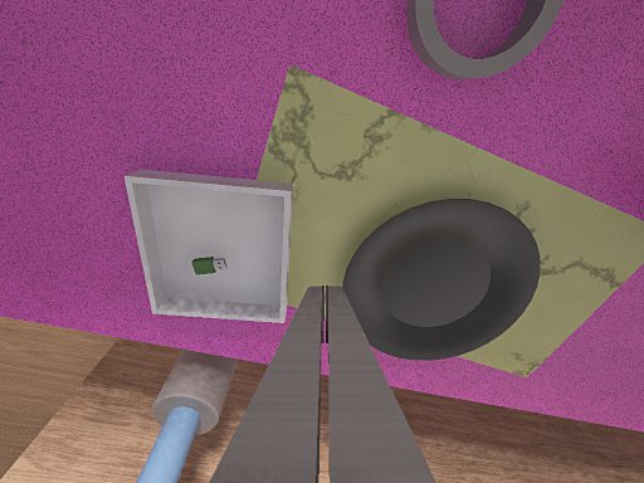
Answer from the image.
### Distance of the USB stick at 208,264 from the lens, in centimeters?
Looks like 30.2 centimeters.

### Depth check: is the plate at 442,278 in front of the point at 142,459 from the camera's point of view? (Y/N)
Y

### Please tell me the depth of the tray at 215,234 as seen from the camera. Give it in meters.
I'd estimate 0.295 meters.

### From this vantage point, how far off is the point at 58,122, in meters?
0.252 meters or so.

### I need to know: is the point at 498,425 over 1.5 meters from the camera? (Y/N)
N

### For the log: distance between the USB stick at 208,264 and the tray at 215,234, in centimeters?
About 3.3 centimeters.

